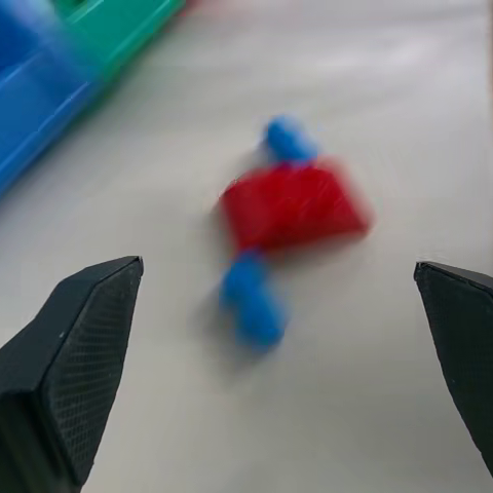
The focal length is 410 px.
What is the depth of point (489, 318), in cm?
7.1
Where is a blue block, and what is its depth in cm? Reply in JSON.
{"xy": [287, 141], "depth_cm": 19.6}
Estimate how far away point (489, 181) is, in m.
0.200
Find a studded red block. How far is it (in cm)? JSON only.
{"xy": [285, 205], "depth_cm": 16.7}
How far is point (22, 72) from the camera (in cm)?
16.3
